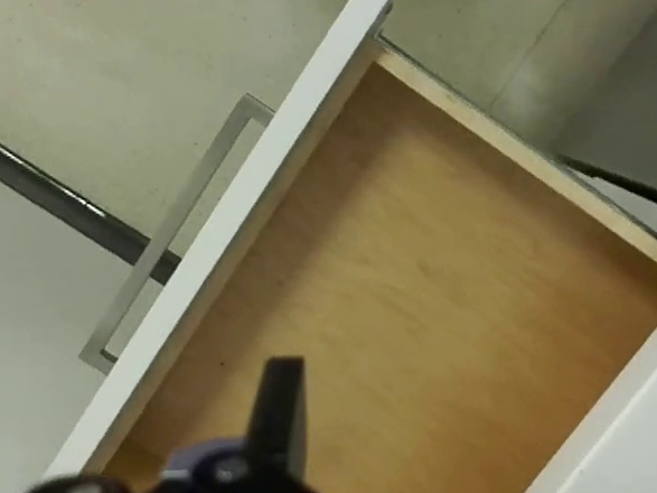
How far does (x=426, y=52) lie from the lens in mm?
1346

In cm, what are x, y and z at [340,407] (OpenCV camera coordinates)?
(1.1, 13.7, 69.1)

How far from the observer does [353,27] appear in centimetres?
51.5

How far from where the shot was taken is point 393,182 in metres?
0.652

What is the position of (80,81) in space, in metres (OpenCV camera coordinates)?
(-0.421, -0.279, 1.441)

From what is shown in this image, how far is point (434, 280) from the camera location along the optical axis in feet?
2.185

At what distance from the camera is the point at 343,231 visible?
0.663 m

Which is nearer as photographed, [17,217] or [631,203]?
[631,203]

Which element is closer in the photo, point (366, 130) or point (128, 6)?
point (366, 130)

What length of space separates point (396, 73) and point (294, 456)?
1.447 ft

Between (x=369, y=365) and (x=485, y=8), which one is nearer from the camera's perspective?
(x=369, y=365)

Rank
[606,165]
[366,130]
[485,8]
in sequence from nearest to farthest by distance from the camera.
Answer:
[366,130], [606,165], [485,8]

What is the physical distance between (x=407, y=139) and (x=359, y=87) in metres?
0.054

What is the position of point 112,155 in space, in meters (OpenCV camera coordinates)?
(-0.373, -0.156, 1.458)

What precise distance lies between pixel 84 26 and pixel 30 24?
9.4 cm

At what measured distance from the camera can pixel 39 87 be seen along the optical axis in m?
1.456

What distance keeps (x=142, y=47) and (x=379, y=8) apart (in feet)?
3.230

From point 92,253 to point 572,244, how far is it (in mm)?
1044

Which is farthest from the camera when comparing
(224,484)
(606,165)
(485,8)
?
(485,8)

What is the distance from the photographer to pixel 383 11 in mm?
521

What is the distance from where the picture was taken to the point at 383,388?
2.251 ft

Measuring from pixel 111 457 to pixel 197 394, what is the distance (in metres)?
0.086

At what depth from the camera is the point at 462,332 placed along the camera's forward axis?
673 millimetres
